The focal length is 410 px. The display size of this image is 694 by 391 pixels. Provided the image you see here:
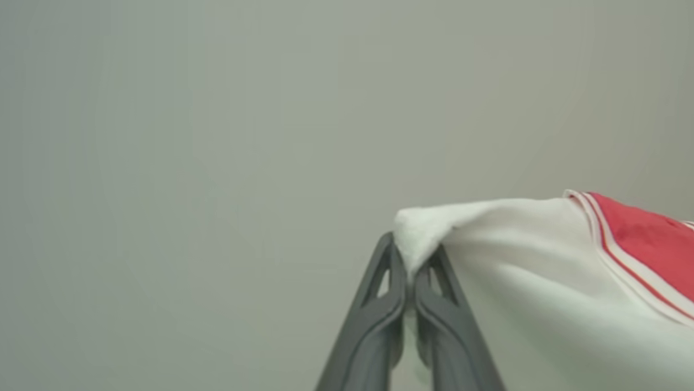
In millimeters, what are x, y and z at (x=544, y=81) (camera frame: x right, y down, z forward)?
(177, -102, 356)

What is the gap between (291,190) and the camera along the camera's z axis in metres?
0.339

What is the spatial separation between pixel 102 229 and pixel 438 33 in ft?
1.053

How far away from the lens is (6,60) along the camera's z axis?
0.393 metres

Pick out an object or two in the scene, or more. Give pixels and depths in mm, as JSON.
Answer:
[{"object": "pale wall", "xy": [191, 137], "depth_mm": 362}]

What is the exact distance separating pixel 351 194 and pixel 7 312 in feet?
0.959

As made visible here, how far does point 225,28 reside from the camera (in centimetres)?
38.8

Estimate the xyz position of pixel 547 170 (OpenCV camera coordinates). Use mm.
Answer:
(174, -23, 342)

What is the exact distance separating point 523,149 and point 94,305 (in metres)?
0.377

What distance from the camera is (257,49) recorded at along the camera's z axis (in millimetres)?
374

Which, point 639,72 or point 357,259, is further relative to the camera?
point 639,72

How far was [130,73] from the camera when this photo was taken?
0.386 metres

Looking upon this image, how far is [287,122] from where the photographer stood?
34.4 cm

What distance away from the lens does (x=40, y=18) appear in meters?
0.393

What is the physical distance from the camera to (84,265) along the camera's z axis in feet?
1.119

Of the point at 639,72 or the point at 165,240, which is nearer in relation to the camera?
the point at 165,240
